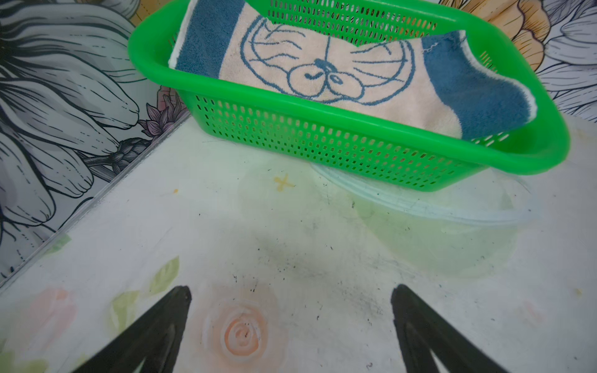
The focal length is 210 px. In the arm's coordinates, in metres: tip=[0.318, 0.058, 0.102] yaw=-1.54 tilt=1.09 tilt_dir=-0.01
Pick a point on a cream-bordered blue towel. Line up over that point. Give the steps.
Cream-bordered blue towel: pixel (421, 83)
Spot straight below the gripper: (280, 318)
Error right in the image ≈ 0.161 m
Error up in the image ≈ 0.216 m
Image right, in the arm's axes = (cos(yaw), sin(yaw)) = (cos(-1.54), sin(-1.54)) = (0.031, -1.000)
Image up, in the arm's axes = (-sin(yaw), cos(yaw)) = (1.000, 0.031)
Move = error right × image right + error up × image up = 0.161 × (0.031, -1.000) + 0.216 × (1.000, 0.031) = (0.221, -0.154) m
Target = tip + move = (0.318, 0.058) + (0.221, -0.154) = (0.539, -0.096) m
Distance to move = √(0.221² + (-0.154)²) = 0.269 m
Lined up already (within 0.02 m)? 0.269 ≥ 0.02, so no
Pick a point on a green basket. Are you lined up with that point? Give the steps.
Green basket: pixel (390, 152)
Spot straight below the gripper: (280, 318)
Error right in the image ≈ 0.090 m
Error up in the image ≈ 0.110 m
Image right, in the arm's axes = (cos(yaw), sin(yaw)) = (cos(-1.54), sin(-1.54)) = (0.031, -1.000)
Image up, in the arm's axes = (-sin(yaw), cos(yaw)) = (1.000, 0.031)
Move = error right × image right + error up × image up = 0.090 × (0.031, -1.000) + 0.110 × (1.000, 0.031) = (0.113, -0.087) m
Target = tip + move = (0.318, 0.058) + (0.113, -0.087) = (0.431, -0.029) m
Distance to move = √(0.113² + (-0.087)²) = 0.143 m
Lined up (within 0.02 m)? 0.143 ≥ 0.02, so no
